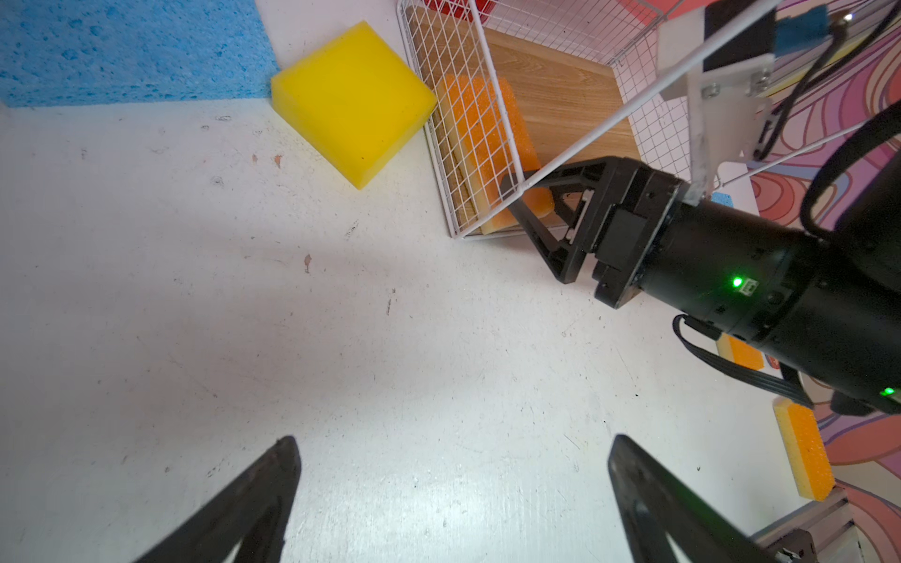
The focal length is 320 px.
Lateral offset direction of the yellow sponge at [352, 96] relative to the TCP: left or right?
The side of the gripper that the yellow sponge at [352, 96] is on is the left.
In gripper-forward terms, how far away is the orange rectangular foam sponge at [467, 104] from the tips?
In the pointing direction, the distance still to close between the jaws and the orange rectangular foam sponge at [467, 104] is 19.8 cm.
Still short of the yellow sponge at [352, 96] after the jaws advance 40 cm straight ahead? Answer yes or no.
No.
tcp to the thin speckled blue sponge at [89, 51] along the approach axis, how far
In the gripper's forward direction, the gap from the tips to the thin speckled blue sponge at [89, 51] measures 12.4 cm.
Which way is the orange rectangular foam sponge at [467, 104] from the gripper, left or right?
In the photo, the orange rectangular foam sponge at [467, 104] is found to the right of the gripper.
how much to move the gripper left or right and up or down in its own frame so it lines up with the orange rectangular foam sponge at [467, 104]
The sideways and vertical offset from the gripper's axis to the orange rectangular foam sponge at [467, 104] is 1.3 cm right and 9.0 cm up.
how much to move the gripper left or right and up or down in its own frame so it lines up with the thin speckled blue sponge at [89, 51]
The in-plane displacement from the gripper axis to the thin speckled blue sponge at [89, 51] amounts to 17.6 cm left and 11.0 cm up.
